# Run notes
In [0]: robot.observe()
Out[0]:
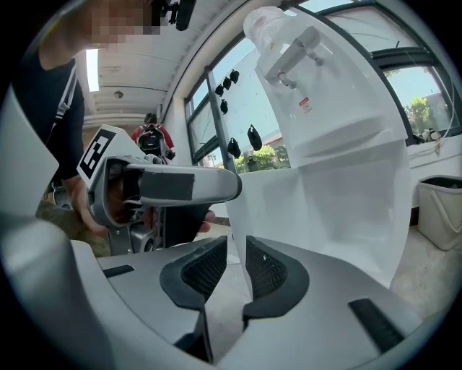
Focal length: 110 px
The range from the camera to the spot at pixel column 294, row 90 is 24.8 centimetres.
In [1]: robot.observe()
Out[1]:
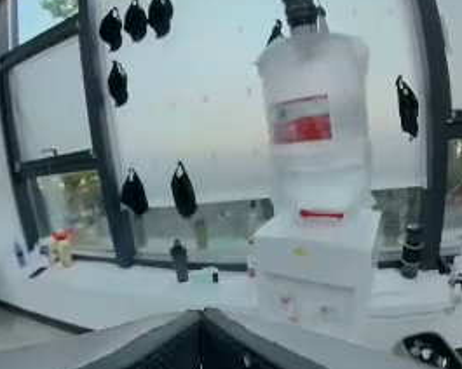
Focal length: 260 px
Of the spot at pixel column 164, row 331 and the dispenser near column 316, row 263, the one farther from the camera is the dispenser near column 316, row 263.
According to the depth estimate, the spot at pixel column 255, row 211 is 134.8 centimetres from the camera.
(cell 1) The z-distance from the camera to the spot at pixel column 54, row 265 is 154.2 centimetres.
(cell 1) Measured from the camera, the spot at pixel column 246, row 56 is 118.8 centimetres away.
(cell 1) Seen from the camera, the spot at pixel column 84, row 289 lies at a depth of 127.1 centimetres.
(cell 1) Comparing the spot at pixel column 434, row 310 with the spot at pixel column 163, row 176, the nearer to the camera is the spot at pixel column 434, row 310.
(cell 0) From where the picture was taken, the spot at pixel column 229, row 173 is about 7.6 centimetres away.
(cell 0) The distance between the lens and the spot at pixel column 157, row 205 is 6.8 centimetres.
